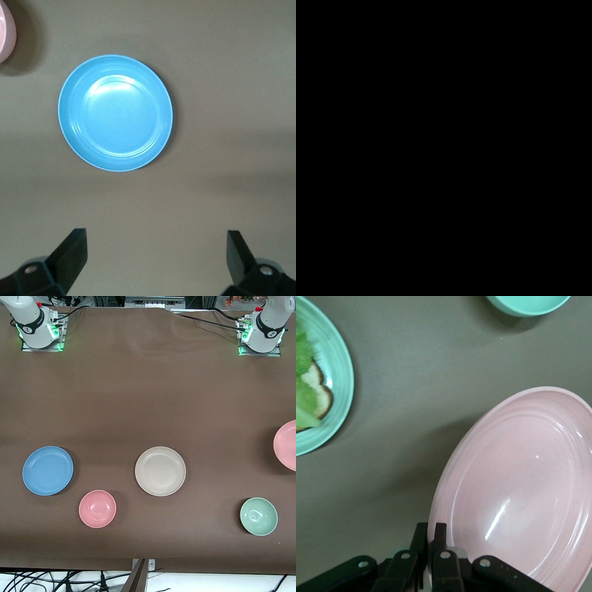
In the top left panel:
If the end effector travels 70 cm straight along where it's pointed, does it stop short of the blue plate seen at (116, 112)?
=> No
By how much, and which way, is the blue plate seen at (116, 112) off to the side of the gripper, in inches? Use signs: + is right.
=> -3.6
